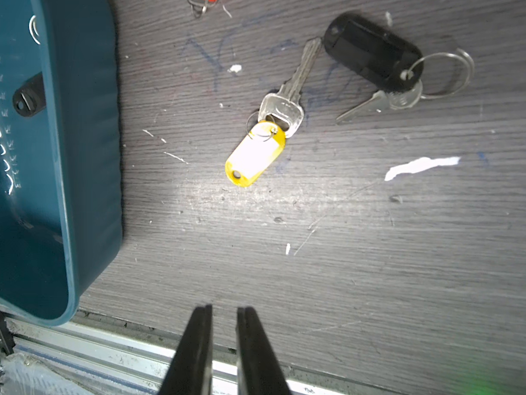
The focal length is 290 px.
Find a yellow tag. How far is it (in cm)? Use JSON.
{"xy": [260, 146], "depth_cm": 17.7}
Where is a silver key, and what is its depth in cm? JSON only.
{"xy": [280, 107], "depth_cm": 17.0}
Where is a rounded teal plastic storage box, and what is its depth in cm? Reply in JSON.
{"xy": [19, 180], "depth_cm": 27.2}
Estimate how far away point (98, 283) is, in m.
0.299
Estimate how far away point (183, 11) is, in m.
0.178
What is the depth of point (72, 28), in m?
0.153
